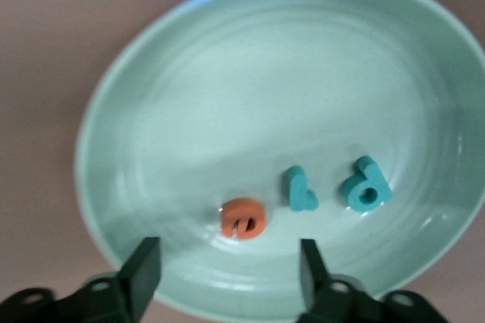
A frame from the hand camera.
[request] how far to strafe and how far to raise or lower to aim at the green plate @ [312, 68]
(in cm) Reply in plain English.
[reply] Jog 3.8 centimetres to the right and 9.1 centimetres up.
